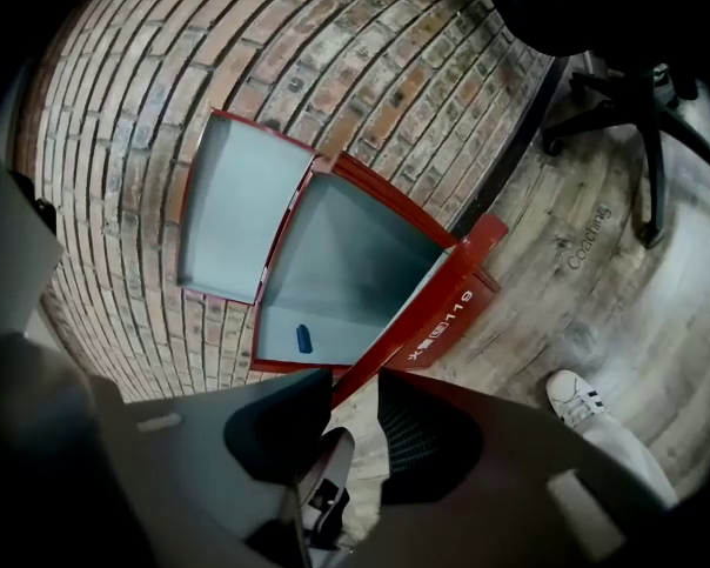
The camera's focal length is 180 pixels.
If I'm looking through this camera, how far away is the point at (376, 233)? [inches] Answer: about 15.5in
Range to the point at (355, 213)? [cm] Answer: about 35.2cm
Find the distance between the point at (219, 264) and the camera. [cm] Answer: about 33.0cm
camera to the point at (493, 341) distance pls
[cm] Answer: about 39.4cm
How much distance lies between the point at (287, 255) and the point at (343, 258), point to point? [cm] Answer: about 12.6cm
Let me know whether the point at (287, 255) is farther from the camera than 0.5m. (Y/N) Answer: N
